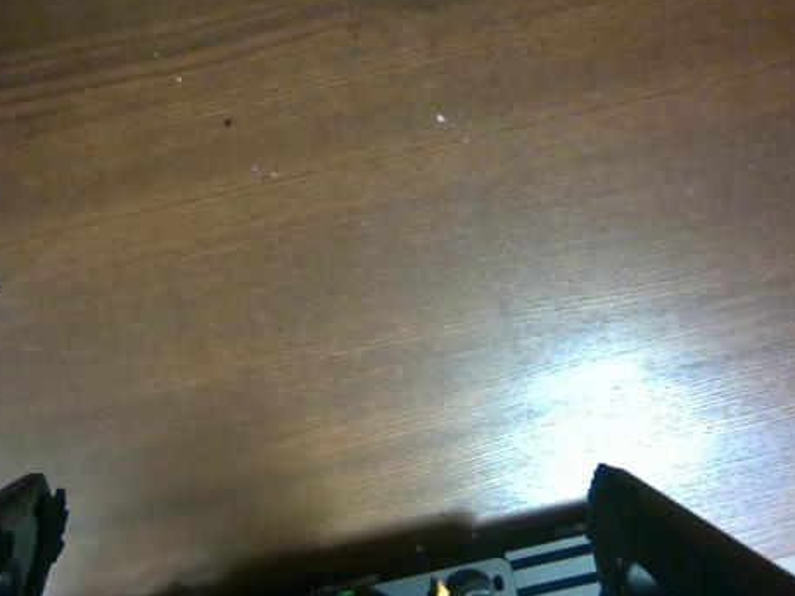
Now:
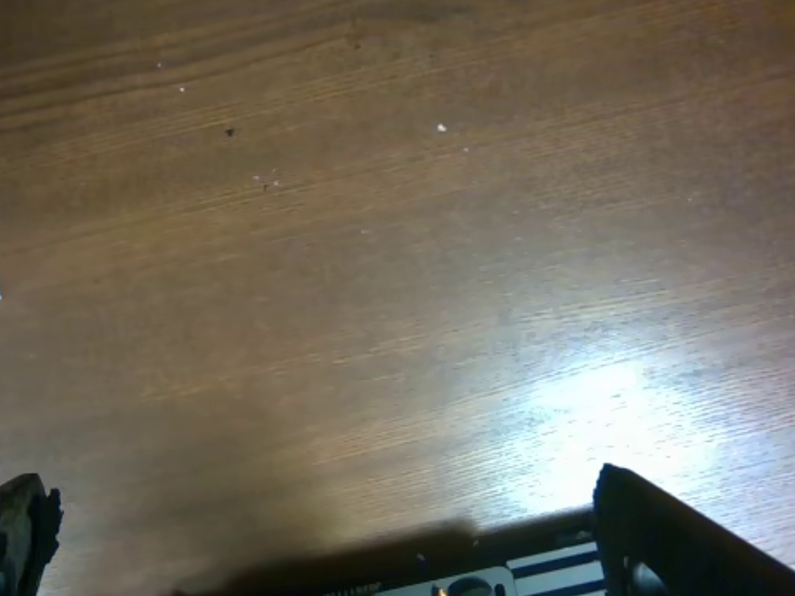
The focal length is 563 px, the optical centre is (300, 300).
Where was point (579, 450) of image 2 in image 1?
[578, 441]
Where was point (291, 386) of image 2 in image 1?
[289, 378]
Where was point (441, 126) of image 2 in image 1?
[440, 117]
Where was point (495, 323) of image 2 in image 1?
[494, 315]
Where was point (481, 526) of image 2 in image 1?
[480, 517]
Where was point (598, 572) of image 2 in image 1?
[594, 568]
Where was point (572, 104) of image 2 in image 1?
[573, 94]
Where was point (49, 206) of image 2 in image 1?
[46, 197]
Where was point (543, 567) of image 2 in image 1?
[542, 558]
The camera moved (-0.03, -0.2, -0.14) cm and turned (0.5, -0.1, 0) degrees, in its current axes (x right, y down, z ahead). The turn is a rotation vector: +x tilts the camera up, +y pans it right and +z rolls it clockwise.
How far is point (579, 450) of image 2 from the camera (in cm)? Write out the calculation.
Same point in image 1: (578, 441)
Lens distortion: small
Corrected for the turn = (578, 441) rotated by (-0.5, 0.1, 0) degrees = (580, 446)
Parallax in y = 446 − 450 = -4 px, too small to triangulate
Depth ≈ 34.9 cm
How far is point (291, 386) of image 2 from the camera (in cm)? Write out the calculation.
Same point in image 1: (289, 378)
Lens distortion: small
Corrected for the turn = (289, 378) rotated by (-0.5, 0.1, 0) degrees = (290, 383)
Parallax in y = 383 − 386 = -3 px, too small to triangulate
Depth ≈ 34.5 cm
